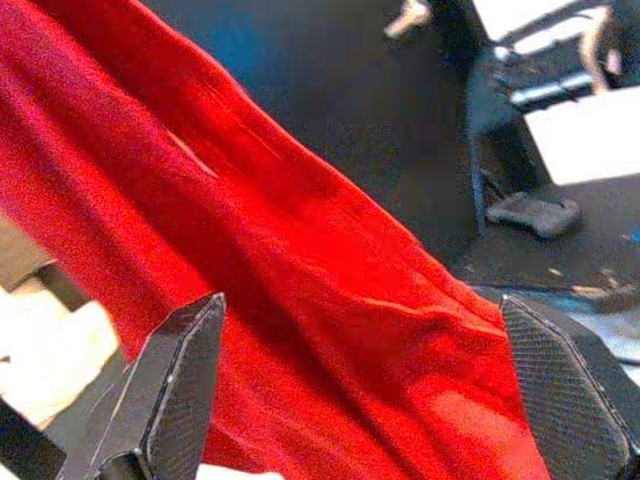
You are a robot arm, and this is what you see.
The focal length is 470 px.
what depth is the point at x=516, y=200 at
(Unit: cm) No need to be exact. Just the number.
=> 96
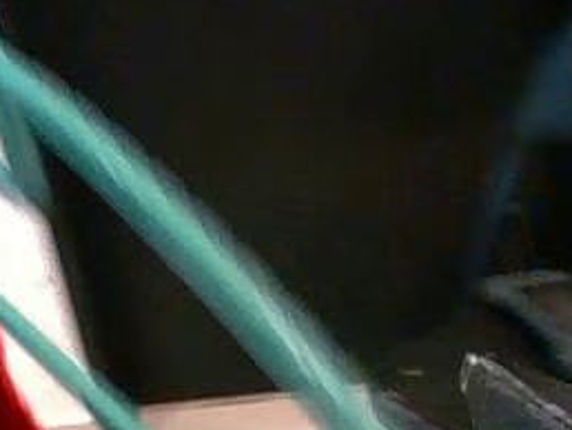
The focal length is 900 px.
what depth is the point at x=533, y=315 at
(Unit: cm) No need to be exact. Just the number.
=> 98
